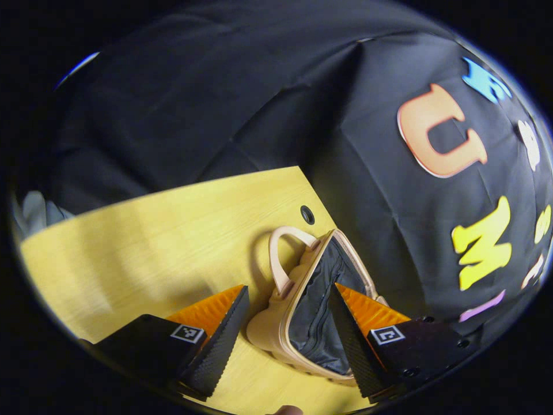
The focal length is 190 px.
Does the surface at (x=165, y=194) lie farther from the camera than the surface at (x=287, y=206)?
No
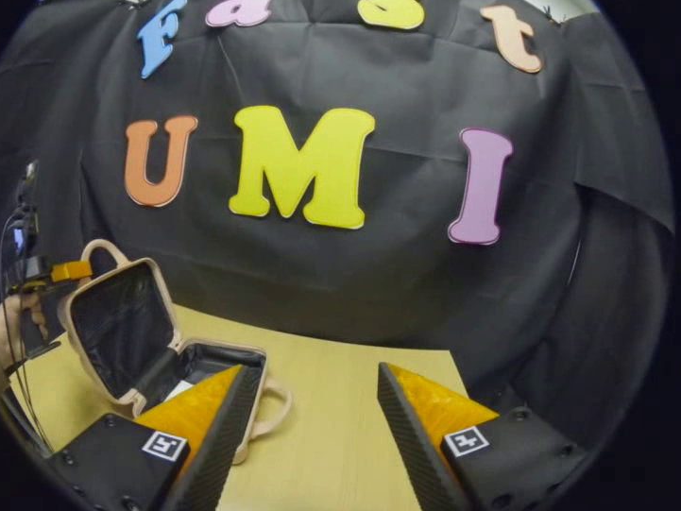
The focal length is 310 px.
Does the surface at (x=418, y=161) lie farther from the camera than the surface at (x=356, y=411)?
Yes
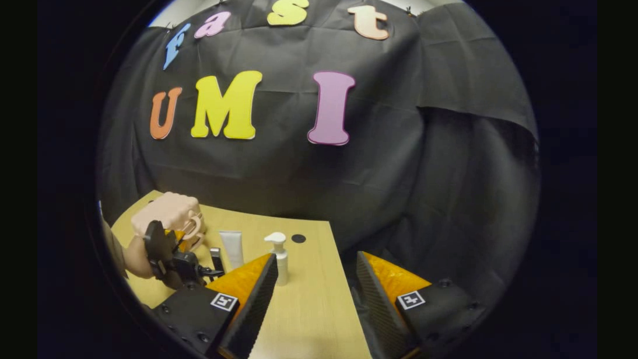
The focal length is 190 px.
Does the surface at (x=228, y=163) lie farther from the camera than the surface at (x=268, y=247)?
Yes
